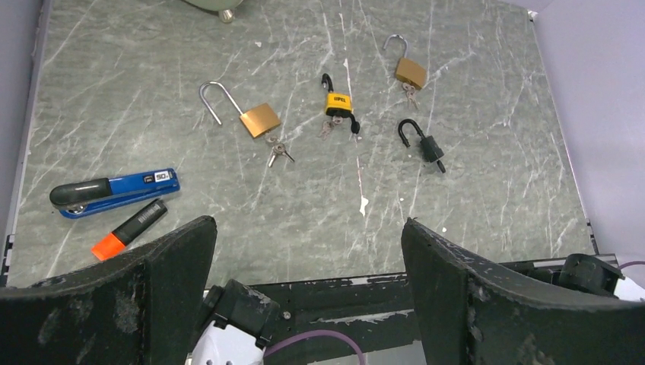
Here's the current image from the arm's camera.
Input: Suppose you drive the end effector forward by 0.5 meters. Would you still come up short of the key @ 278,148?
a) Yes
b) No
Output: b
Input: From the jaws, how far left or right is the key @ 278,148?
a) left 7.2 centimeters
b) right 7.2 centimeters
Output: a
